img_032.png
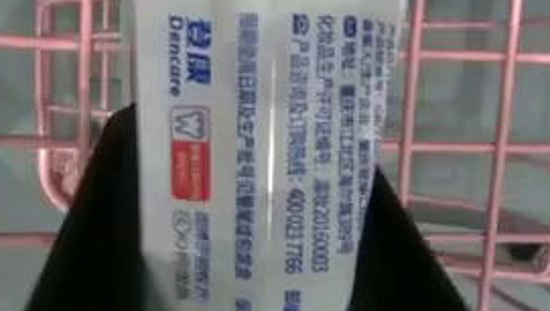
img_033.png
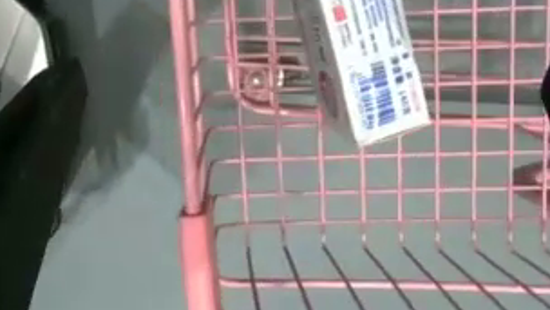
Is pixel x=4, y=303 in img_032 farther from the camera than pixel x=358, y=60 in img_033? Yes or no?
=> yes
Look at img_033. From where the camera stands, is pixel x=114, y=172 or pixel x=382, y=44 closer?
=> pixel x=382, y=44
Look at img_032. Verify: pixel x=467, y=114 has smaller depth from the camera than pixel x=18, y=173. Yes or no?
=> no
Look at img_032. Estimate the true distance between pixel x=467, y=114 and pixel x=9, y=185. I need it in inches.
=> around 21.8in
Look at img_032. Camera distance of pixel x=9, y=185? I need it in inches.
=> around 28.4in
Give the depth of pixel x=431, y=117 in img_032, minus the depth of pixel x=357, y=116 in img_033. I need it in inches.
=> 21.6in
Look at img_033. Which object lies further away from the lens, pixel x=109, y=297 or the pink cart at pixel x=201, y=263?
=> pixel x=109, y=297
